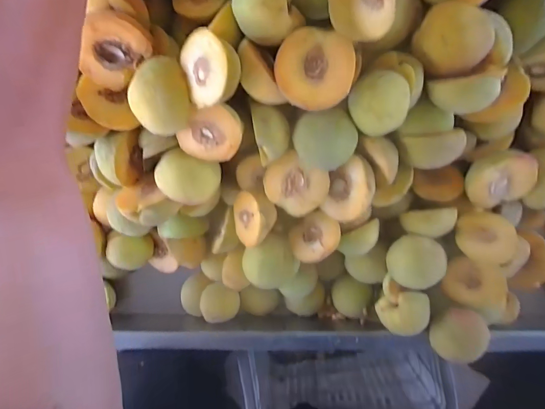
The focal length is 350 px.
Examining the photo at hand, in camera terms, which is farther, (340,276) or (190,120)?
(340,276)

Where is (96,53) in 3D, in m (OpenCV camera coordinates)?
(-0.147, -0.126, 0.293)

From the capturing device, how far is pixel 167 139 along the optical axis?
33.7 centimetres

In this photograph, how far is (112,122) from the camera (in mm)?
318

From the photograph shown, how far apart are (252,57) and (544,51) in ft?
0.787

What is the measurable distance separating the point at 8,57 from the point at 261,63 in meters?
0.171

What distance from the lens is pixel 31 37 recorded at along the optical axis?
0.169 meters

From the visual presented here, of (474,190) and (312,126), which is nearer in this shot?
(312,126)

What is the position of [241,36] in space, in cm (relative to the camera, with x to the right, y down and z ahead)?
(-2.6, -14.0, 29.3)

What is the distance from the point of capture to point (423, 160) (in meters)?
0.326

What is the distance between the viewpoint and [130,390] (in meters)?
0.400

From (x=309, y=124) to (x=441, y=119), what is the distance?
11.4cm

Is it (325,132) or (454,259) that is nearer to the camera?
(325,132)

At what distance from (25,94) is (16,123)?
16mm

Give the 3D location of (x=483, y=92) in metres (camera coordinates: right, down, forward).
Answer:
(0.170, -0.090, 0.283)

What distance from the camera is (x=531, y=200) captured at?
14.84 inches

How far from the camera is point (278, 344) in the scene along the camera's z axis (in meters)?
0.411

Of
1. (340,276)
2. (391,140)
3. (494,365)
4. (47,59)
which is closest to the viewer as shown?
(47,59)

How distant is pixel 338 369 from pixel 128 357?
0.534m

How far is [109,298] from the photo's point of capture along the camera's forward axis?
0.453 metres

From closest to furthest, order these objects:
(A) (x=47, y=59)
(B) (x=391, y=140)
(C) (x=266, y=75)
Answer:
(A) (x=47, y=59), (C) (x=266, y=75), (B) (x=391, y=140)

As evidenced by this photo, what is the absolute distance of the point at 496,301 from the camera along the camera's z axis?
381 millimetres

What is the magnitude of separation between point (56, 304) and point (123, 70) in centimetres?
22.6
